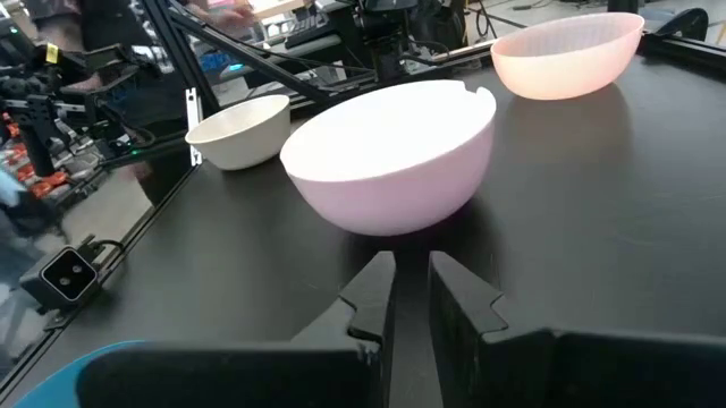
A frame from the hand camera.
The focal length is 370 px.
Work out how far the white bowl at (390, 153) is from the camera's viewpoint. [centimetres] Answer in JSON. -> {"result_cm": 41.6}
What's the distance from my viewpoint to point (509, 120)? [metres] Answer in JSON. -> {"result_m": 0.501}
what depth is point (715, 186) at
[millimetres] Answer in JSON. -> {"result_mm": 295}
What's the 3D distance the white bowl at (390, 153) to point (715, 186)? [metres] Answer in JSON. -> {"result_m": 0.285}
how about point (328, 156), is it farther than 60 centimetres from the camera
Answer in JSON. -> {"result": false}
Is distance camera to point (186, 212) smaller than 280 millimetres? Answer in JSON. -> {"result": false}
